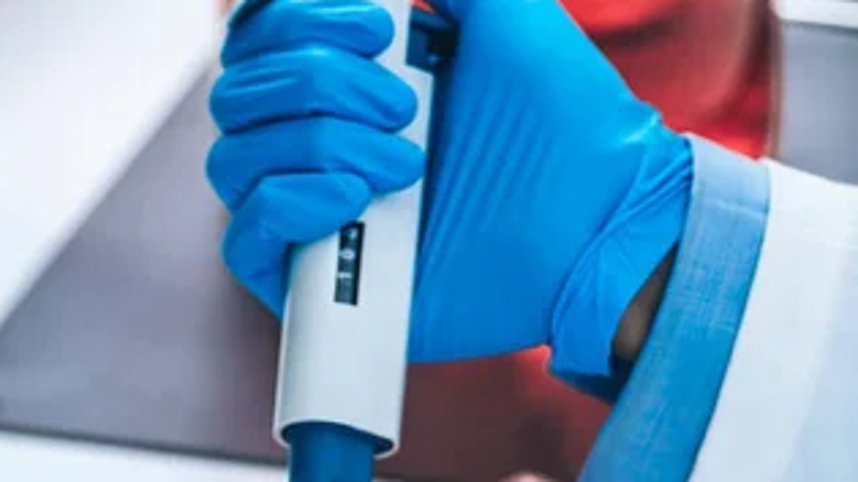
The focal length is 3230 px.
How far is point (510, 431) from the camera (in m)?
1.067
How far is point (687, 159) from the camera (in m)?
0.945
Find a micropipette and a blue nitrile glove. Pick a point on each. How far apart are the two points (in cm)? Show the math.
Micropipette: at (347, 347), depth ≈ 87.3 cm
Blue nitrile glove: at (497, 148), depth ≈ 93.9 cm
Gap in the image plane ≈ 7.8 cm
Depth gap = 93.9 − 87.3 = 6.6 cm
Total distance = √(gap in the image plane² + depth gap²) = √(7.8² + 6.6²) = 10.2 cm
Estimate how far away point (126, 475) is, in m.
1.068
